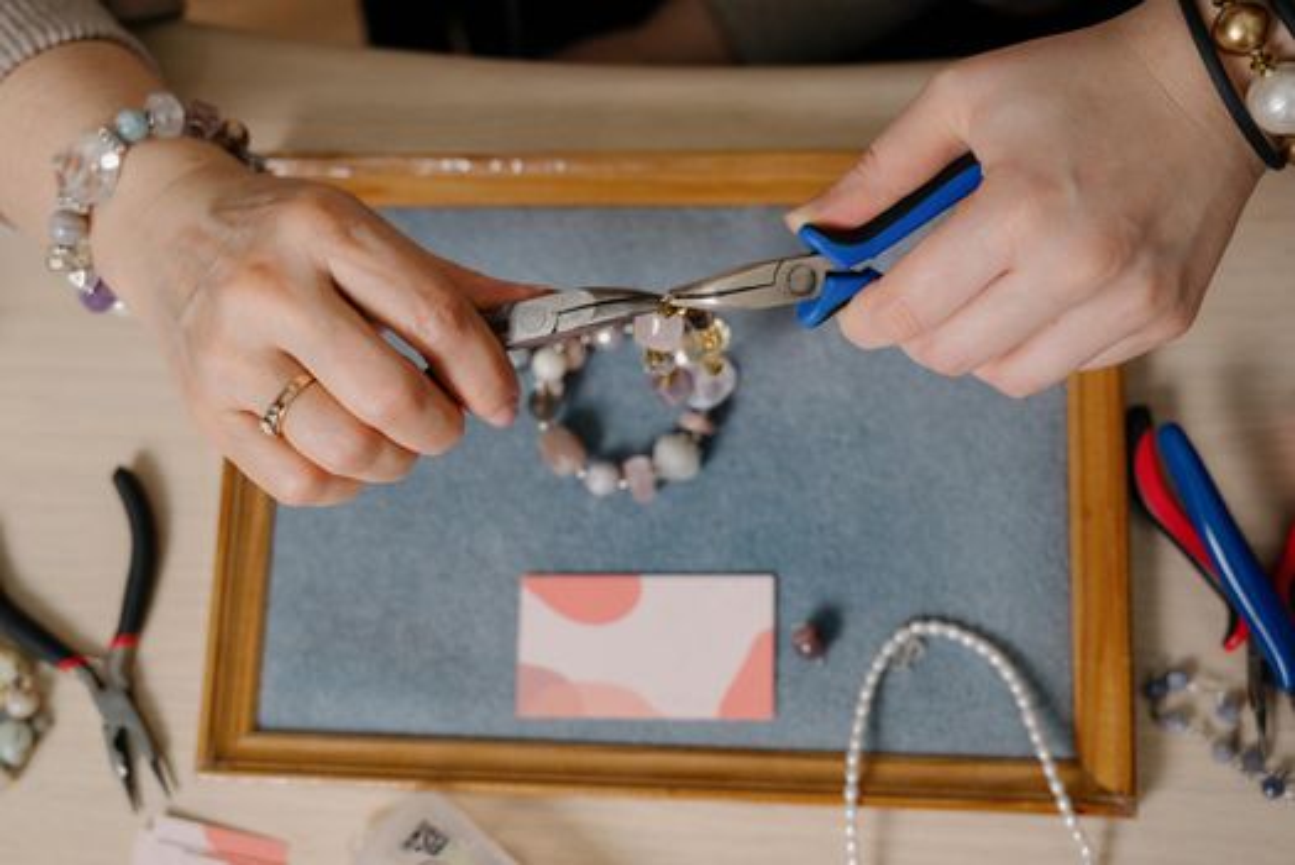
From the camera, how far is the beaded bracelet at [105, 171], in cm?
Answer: 61.8
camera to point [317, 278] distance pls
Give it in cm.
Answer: 55.9
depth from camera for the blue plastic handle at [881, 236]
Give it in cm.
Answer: 57.9
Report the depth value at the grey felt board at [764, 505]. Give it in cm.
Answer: 65.3
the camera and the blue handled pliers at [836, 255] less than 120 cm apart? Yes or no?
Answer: yes
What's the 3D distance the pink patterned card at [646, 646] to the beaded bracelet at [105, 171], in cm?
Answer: 24.2
